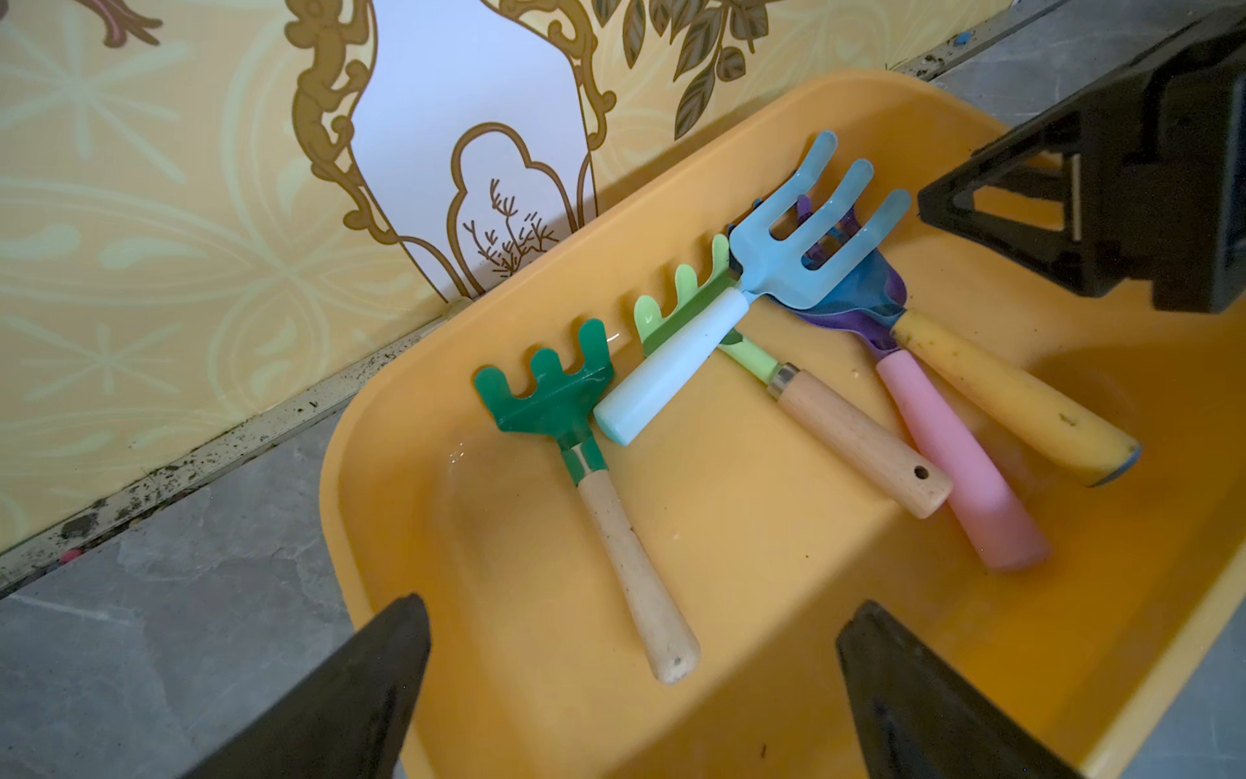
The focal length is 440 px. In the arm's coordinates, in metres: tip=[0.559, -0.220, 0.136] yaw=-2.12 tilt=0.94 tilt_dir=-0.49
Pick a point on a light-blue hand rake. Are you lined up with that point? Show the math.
Light-blue hand rake: pixel (783, 271)
Spot straight below the gripper: (645, 618)
Offset right in the picture ~ 0.084 m
Offset up in the picture ~ 0.169 m
Picture right, in the arm's axes = (cos(yaw), sin(yaw)) = (cos(-2.12), sin(-2.12)) = (-0.522, -0.853)
Picture up, in the arm's axes = (-sin(yaw), cos(yaw)) = (0.853, -0.522)
Move = offset right * picture right + offset up * picture up = 0.084 * (-0.522, -0.853) + 0.169 * (0.853, -0.522) = (0.100, -0.160) m
Goal = tip + move = (0.559, -0.220) + (0.100, -0.160) = (0.659, -0.380) m
Distance to move = sqrt(0.100**2 + (-0.160)**2) = 0.189 m
Lined up (within 0.02 m)? 0.189 >= 0.02, so no
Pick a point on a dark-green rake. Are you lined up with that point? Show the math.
Dark-green rake: pixel (553, 397)
Spot straight below the gripper: (645, 618)
Offset right in the picture ~ -0.049 m
Offset up in the picture ~ 0.101 m
Picture right, in the arm's axes = (cos(yaw), sin(yaw)) = (cos(-2.12), sin(-2.12)) = (-0.522, -0.853)
Picture up, in the arm's axes = (-sin(yaw), cos(yaw)) = (0.853, -0.522)
Move = offset right * picture right + offset up * picture up = -0.049 * (-0.522, -0.853) + 0.101 * (0.853, -0.522) = (0.112, -0.011) m
Goal = tip + move = (0.559, -0.220) + (0.112, -0.011) = (0.671, -0.231) m
Distance to move = sqrt(0.112**2 + (-0.011)**2) = 0.113 m
Lined up (within 0.02 m)? 0.113 >= 0.02, so no
